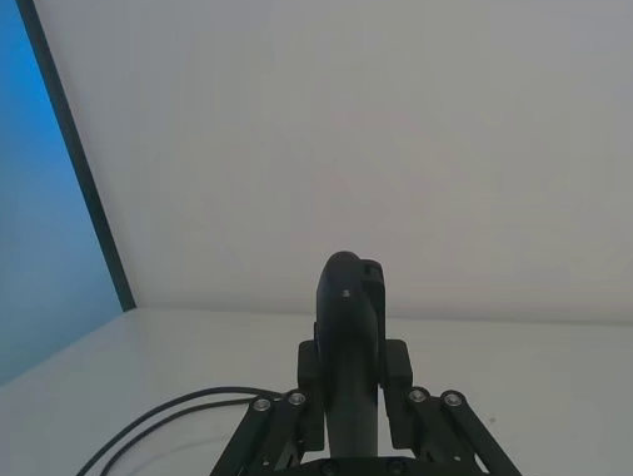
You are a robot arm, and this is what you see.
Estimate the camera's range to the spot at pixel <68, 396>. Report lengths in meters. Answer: Roughly 0.640 m
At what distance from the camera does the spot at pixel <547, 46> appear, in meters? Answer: Roughly 0.522 m
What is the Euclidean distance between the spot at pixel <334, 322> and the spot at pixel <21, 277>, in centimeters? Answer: Roughly 79.7 cm
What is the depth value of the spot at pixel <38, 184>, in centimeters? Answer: Roughly 79.1 cm
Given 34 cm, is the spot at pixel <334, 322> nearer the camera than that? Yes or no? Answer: Yes
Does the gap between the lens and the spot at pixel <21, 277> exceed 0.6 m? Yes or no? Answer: Yes
